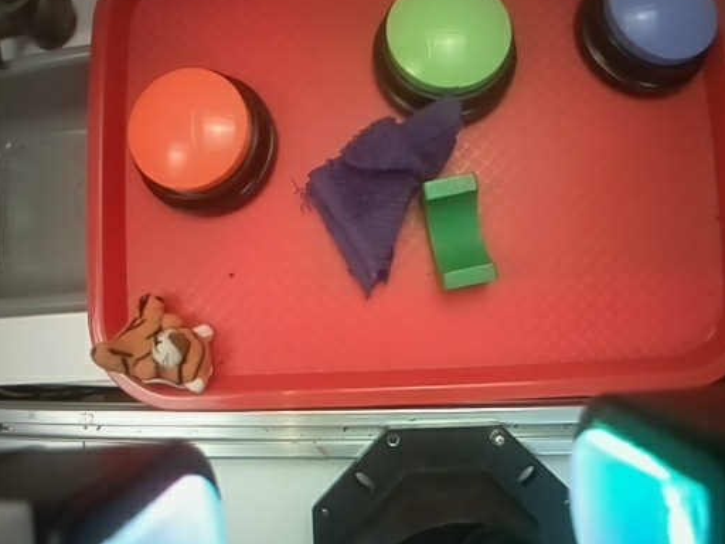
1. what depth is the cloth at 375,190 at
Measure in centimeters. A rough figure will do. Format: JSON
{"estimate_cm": 27}
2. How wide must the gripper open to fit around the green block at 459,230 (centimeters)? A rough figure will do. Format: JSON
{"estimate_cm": 3}
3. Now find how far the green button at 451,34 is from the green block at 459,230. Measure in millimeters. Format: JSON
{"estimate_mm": 107}
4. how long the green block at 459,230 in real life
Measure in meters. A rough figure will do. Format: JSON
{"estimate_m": 0.06}
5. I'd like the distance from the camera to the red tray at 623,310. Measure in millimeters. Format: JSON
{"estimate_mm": 284}
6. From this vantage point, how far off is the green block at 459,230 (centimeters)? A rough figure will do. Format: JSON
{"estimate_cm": 27}
